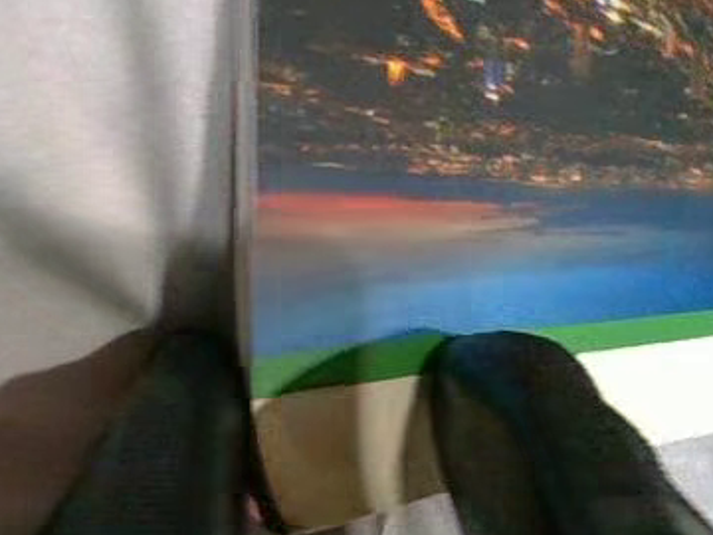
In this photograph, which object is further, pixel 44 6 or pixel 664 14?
pixel 664 14

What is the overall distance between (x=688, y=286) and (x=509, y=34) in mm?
58

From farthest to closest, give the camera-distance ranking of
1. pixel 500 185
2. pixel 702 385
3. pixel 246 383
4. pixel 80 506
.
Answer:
pixel 702 385 → pixel 500 185 → pixel 246 383 → pixel 80 506

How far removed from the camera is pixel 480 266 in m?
0.110

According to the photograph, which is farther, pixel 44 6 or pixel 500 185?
pixel 500 185

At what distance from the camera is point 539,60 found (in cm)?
11.6

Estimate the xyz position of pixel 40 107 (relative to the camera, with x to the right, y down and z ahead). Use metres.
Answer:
(-0.032, -0.016, 0.080)

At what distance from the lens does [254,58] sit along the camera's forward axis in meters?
0.089

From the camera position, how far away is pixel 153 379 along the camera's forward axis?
0.284ft

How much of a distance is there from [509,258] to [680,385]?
4.5 cm

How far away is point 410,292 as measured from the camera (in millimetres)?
102

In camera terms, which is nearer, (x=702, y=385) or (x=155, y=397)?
(x=155, y=397)

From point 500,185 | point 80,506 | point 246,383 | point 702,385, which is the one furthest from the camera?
point 702,385

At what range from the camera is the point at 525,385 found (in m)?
0.082

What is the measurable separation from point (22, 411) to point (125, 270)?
0.018 metres

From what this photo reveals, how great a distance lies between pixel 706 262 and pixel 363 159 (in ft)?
0.251

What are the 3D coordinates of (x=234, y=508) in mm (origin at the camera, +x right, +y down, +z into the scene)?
(-12, 23, 76)

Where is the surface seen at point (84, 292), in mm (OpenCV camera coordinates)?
(-29, 3, 84)

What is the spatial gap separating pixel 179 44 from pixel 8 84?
1.8cm

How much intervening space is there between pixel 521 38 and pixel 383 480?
0.205 feet

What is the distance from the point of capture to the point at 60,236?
8.2cm

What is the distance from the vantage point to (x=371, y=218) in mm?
98

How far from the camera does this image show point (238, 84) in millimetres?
88
